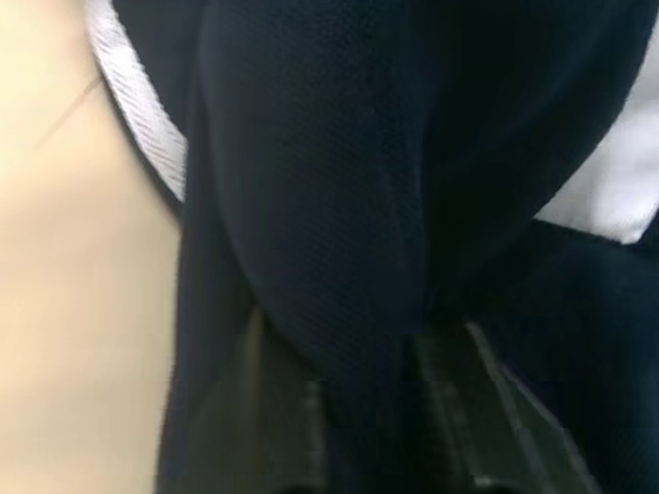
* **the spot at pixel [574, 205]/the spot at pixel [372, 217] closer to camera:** The spot at pixel [372, 217]
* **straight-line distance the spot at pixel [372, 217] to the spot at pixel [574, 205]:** 40mm
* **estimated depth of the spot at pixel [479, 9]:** 70mm
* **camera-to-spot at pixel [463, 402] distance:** 63mm
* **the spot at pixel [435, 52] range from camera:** 72mm
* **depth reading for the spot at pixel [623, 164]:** 89mm
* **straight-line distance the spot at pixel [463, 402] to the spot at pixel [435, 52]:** 41mm
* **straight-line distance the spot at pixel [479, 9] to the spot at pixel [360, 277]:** 35mm
